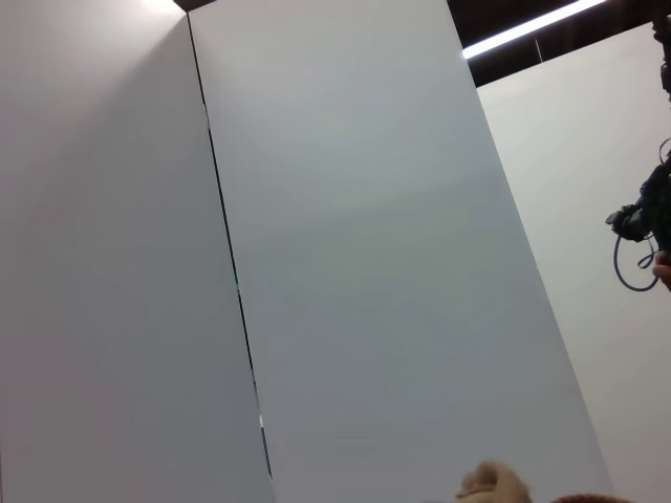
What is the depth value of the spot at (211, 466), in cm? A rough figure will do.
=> 70cm
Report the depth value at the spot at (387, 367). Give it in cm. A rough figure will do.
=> 84cm
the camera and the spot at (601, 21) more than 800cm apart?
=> no
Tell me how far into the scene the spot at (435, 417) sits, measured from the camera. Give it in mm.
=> 813mm
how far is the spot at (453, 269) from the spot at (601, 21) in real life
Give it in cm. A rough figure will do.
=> 324cm
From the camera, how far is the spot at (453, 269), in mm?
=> 854mm
